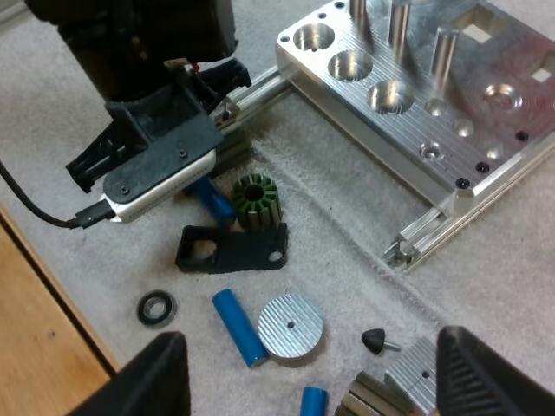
<question>Need depth of the blue cylinder at (x=251, y=348) from the camera.</question>
<answer>40.2 centimetres</answer>
<question>width of the blue cylinder at (x=251, y=348)?</question>
<answer>1.7 centimetres</answer>
<question>Give me the longest visible dimension of the blue cylinder at (x=251, y=348).</question>
<answer>6.5 centimetres</answer>
